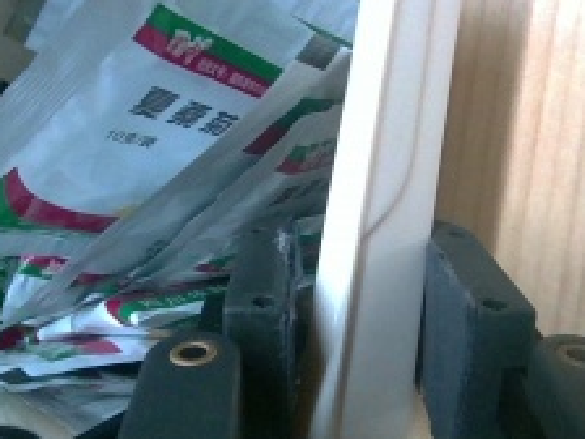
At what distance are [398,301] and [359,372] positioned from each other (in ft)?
0.042

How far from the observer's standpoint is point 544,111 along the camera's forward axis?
12.7 cm

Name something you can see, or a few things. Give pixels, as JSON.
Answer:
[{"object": "sachets", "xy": [139, 103]}]

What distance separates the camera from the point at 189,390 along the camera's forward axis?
6.4 cm

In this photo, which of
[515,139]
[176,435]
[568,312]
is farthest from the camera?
[515,139]

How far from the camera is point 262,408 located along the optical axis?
77mm

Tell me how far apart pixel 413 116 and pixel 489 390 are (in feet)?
0.144

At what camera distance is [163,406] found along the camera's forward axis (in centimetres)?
6.1

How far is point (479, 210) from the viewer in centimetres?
13.5

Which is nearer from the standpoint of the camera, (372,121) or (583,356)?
(583,356)

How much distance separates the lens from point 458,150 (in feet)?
0.475

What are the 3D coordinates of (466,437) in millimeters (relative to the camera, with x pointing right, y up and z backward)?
(23, -29, -74)

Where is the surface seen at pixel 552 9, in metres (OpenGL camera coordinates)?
(0.061, 0.049, -0.133)

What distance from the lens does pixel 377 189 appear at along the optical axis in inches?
3.45

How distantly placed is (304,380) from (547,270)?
6.2 cm

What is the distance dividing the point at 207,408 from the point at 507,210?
93mm

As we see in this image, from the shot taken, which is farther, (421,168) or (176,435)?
(421,168)

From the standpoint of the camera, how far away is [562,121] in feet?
0.405
